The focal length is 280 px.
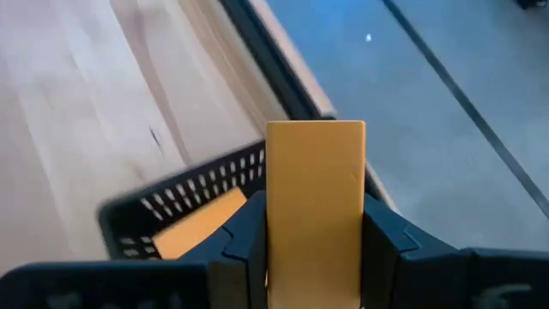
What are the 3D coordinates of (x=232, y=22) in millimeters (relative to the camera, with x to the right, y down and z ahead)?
(-48, -131, 273)

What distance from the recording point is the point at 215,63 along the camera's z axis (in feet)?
0.834

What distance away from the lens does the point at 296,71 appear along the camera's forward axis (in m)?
0.247

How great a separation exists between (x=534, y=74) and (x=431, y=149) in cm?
106.5

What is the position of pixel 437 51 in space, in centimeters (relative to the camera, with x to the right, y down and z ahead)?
(93.0, -62.0, 163.5)

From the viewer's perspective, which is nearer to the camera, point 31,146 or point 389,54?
point 31,146

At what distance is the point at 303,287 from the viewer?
0.082 metres

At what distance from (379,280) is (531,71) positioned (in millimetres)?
2375

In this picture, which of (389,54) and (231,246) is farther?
(389,54)

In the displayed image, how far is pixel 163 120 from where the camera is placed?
0.226 m

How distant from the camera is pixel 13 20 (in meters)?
0.230

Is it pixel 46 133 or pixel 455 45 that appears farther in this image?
pixel 455 45

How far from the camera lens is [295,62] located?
0.844 ft

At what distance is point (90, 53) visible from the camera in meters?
0.233

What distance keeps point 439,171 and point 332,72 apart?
28.06 inches

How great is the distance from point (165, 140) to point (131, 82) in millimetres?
60

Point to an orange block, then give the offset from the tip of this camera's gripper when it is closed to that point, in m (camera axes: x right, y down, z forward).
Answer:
(315, 189), offset (-0.001, -0.009, -0.028)

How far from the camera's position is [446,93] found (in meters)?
1.533
